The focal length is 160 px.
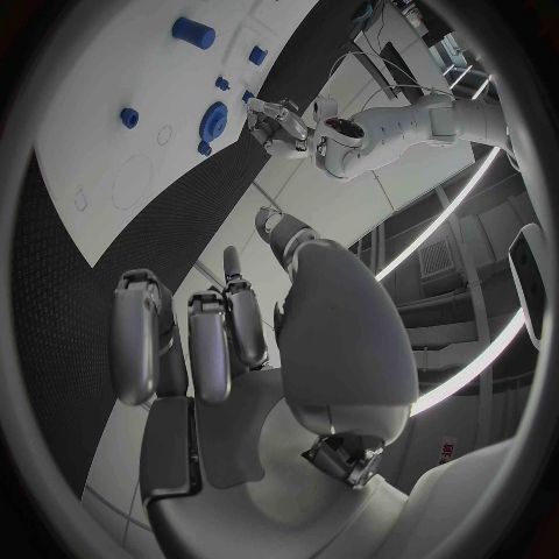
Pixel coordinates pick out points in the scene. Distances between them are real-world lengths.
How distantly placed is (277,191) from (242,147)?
3.641ft

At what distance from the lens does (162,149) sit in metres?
0.145

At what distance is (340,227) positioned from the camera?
1476mm

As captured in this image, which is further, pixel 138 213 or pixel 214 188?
pixel 214 188

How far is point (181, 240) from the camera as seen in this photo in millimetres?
434

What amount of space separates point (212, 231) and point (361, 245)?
3.256 meters

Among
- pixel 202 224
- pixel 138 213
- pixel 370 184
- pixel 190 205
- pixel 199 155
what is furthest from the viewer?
pixel 370 184

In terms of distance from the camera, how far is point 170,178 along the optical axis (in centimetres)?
20.3

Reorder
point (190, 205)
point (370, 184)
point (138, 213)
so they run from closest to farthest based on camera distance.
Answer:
point (138, 213) < point (190, 205) < point (370, 184)

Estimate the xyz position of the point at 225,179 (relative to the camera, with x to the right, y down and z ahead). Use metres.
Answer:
(-0.171, -0.276, 0.492)

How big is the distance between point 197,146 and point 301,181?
139.7 centimetres

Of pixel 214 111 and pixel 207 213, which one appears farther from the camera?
pixel 207 213

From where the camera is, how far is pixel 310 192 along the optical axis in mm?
1435

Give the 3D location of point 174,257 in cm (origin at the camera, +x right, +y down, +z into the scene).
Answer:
(-32.6, -5.5, 45.1)

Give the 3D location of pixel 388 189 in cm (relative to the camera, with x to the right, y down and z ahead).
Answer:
(110.2, -69.7, 119.9)

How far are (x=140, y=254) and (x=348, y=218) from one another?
160.6 centimetres

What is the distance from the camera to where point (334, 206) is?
4.650 feet

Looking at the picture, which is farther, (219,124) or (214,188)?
(214,188)

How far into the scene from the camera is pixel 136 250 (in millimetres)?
221

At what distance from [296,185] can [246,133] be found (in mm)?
1183

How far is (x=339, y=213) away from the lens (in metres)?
1.428

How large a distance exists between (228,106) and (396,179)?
1639mm

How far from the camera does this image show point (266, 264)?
4.933ft
